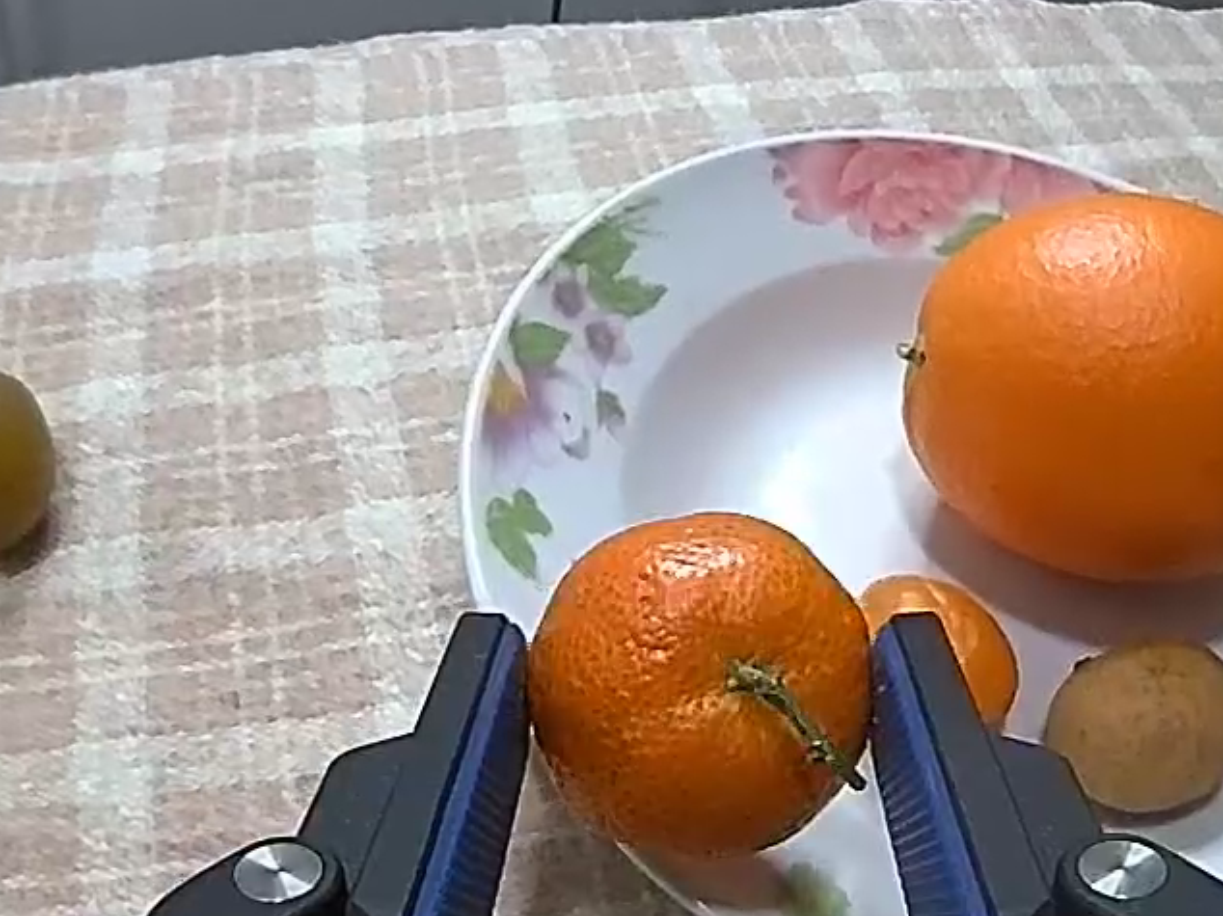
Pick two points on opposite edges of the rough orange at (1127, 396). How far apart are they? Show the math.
Physical size ≈ 6.0 cm
Endpoints: (1127, 195), (1127, 579)
Apparent size = 579 - 195 = 384 px
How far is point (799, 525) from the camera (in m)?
0.201
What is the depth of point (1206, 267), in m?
0.170
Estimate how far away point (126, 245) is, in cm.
23.7
